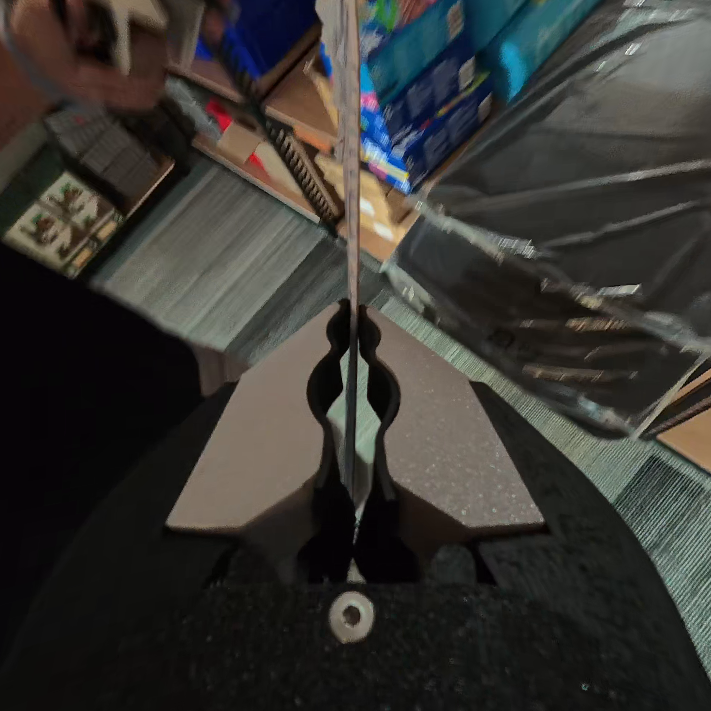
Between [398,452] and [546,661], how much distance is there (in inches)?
1.50

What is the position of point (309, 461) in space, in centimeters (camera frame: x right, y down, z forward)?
(-0.9, 2.0, 7.6)

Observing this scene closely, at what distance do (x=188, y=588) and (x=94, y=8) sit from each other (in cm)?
33.7

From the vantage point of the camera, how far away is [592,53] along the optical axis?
0.711 m

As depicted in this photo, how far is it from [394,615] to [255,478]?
34 mm

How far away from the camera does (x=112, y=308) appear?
413mm

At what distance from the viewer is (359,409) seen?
1.396 m

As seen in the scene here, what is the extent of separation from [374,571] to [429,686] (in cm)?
10.2

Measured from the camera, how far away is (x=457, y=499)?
0.069 meters

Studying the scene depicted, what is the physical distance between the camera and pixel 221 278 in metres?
1.839

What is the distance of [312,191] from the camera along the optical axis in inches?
56.43

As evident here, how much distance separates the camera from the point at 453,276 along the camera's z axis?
0.699 meters

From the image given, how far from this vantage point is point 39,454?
28.5 centimetres

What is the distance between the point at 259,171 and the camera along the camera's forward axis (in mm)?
1862

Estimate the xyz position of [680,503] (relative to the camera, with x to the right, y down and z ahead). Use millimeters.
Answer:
(818, 371, 980)

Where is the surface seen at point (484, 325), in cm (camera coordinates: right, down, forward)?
(21.9, -5.2, 65.6)
